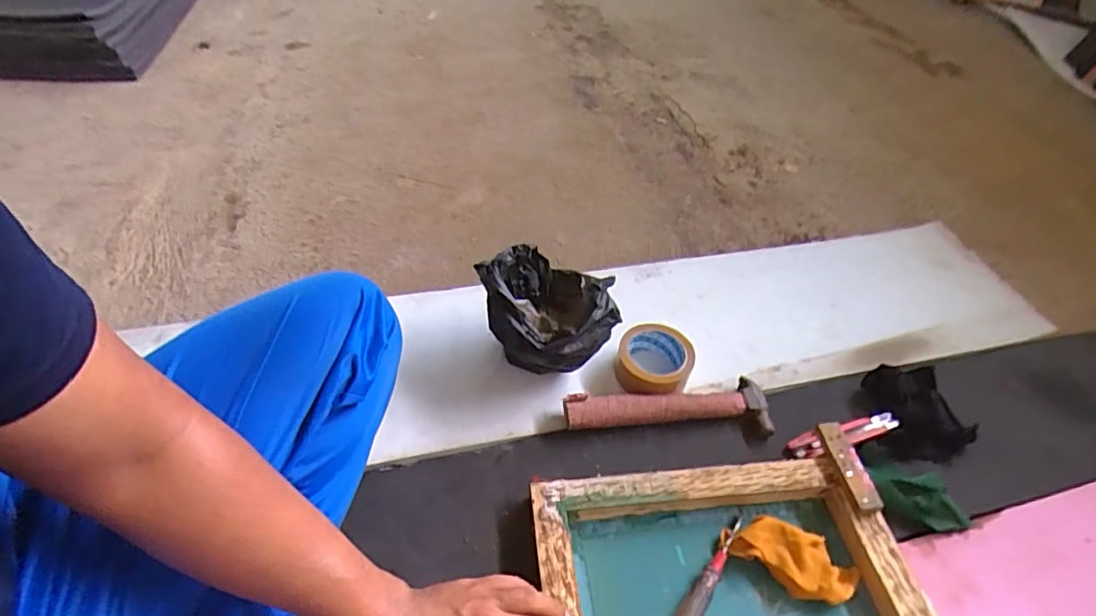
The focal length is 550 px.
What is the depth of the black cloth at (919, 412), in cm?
71.8
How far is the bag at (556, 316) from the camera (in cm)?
72.3
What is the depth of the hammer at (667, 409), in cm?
70.2
